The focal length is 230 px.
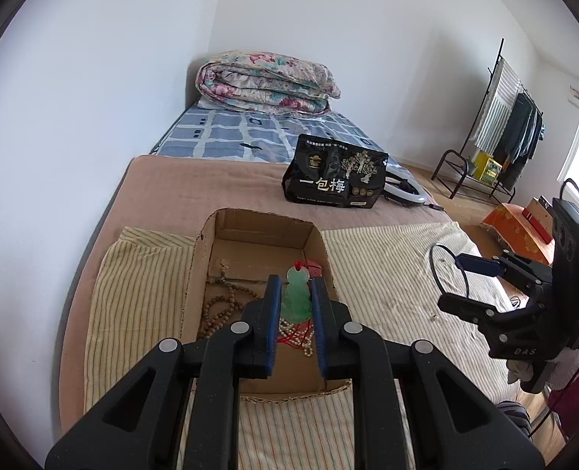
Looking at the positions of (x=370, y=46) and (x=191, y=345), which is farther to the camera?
(x=370, y=46)

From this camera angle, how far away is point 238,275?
1.092 feet

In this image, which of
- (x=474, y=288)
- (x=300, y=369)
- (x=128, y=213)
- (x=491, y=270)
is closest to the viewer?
(x=491, y=270)

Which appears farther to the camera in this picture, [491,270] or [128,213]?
[128,213]

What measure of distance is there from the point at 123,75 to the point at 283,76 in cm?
82.5

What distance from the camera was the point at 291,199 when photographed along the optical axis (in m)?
0.516

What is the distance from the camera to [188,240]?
1.183ft

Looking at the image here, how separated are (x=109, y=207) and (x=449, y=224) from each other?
912 mm

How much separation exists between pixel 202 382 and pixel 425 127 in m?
2.406

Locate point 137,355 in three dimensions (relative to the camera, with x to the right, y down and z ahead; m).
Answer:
(-0.182, 0.147, 0.209)

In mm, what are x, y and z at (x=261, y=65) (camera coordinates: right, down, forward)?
(-136, -785, 870)

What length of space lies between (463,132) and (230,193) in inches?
102.40

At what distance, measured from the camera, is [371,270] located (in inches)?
16.31

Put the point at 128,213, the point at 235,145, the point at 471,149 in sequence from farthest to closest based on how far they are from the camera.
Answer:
the point at 471,149 → the point at 235,145 → the point at 128,213

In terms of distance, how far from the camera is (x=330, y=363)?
6.7 centimetres

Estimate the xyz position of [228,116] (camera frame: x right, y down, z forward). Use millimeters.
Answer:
(-282, -533, 937)

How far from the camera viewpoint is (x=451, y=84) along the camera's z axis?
1.441 m

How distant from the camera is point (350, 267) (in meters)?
0.405

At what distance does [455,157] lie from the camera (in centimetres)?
173.5

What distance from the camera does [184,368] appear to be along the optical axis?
0.214 ft

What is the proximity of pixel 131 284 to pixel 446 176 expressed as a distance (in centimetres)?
274.4

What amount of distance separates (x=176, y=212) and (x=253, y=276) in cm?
20.2

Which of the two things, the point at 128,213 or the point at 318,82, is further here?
the point at 318,82
